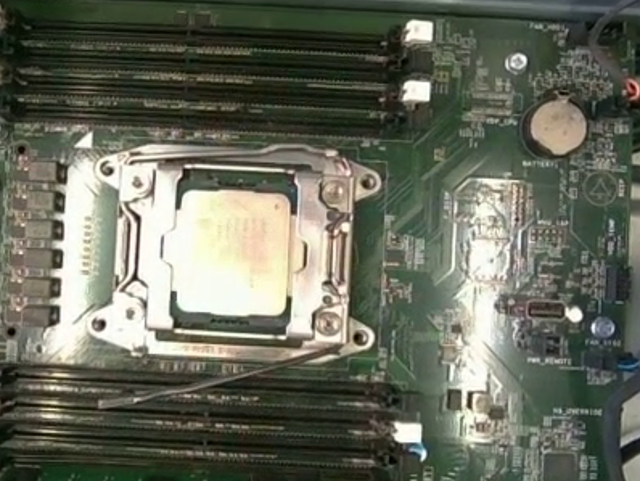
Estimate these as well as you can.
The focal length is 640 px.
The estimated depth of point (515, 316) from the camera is 9.4 inches.
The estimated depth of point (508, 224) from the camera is 9.4 inches.
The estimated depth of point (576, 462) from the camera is 9.4 inches.
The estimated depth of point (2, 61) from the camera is 8.3 inches.
